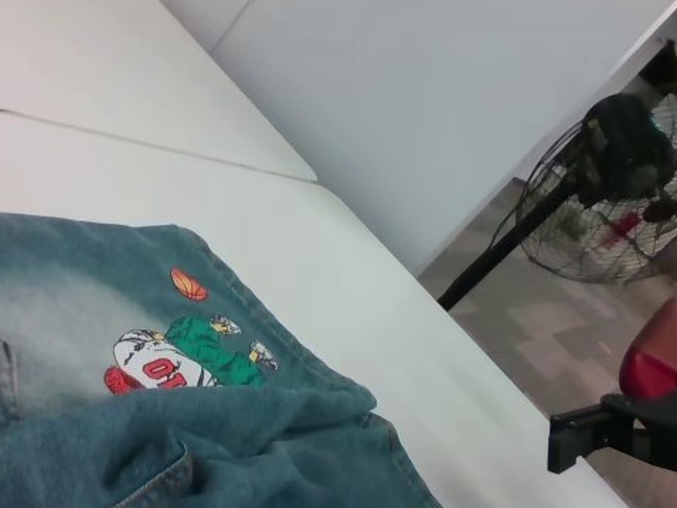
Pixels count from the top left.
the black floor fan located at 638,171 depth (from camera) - 174.9 centimetres.
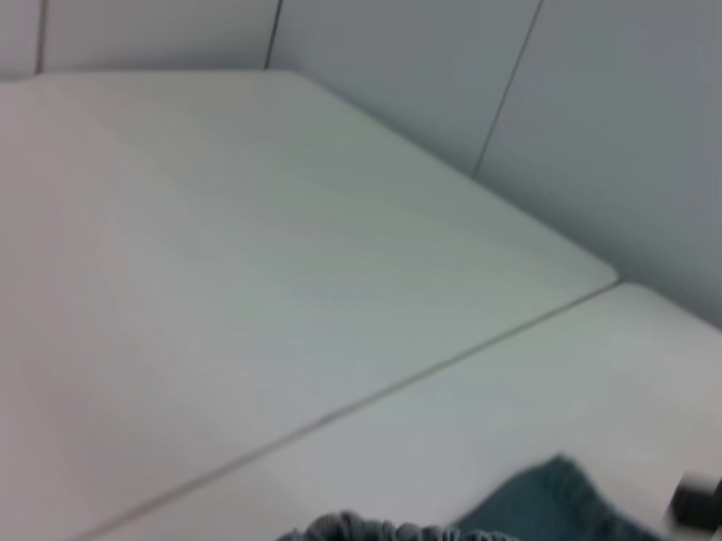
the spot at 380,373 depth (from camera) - 58.0 centimetres.
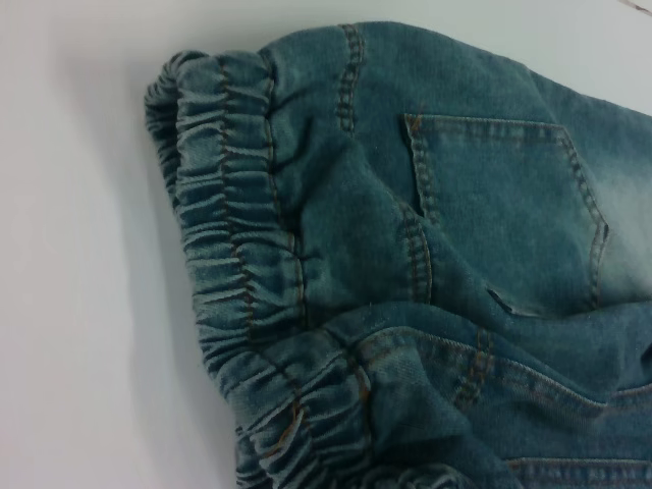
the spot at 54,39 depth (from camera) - 22.5 centimetres.
